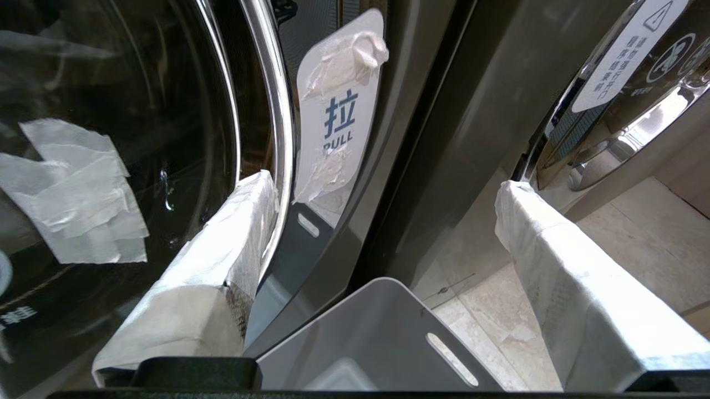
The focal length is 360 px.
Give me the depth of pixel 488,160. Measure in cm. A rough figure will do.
33
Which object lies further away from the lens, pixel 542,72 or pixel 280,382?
pixel 280,382
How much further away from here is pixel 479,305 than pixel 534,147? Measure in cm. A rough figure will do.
46
